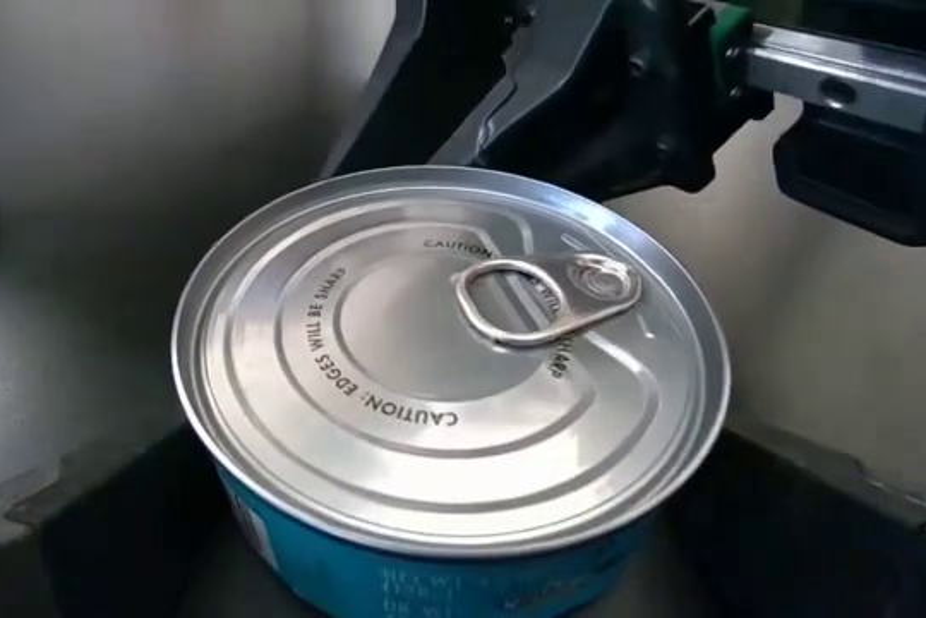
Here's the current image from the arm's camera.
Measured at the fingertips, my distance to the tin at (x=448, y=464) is 4.1 centimeters.
